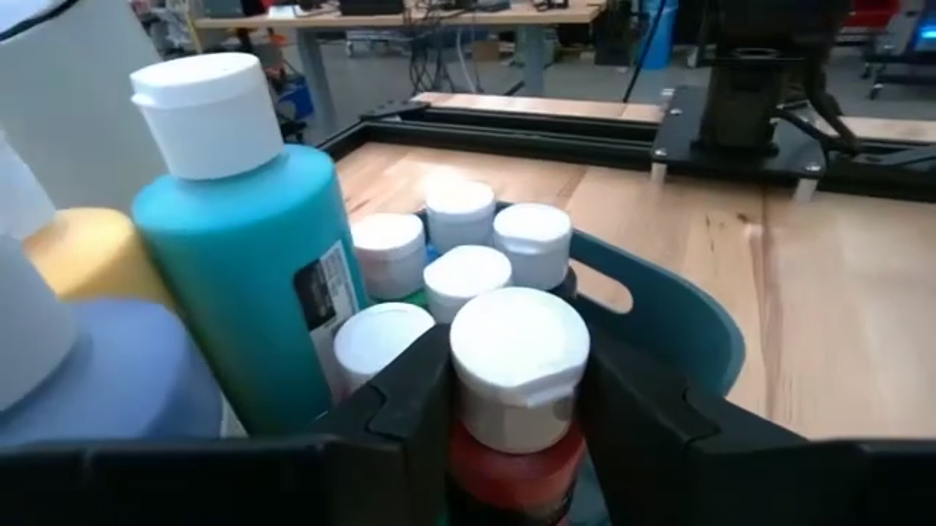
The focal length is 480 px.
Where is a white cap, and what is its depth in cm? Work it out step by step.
Pixel: (202, 100)
Edge pixels: (153, 131), (271, 98)
Size in pixels = sqrt((271 - 153)^2 + (131 - 98)^2) = 123 px
Physical size ≈ 2.5 cm
Depth = focal length * physical size / size in pixels = 480 * 2.5 / 123 = 9.8 cm
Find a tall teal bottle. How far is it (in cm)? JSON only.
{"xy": [239, 218], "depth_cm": 10.0}
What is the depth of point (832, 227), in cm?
32.2
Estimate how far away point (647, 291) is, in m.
0.172
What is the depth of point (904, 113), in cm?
264.0
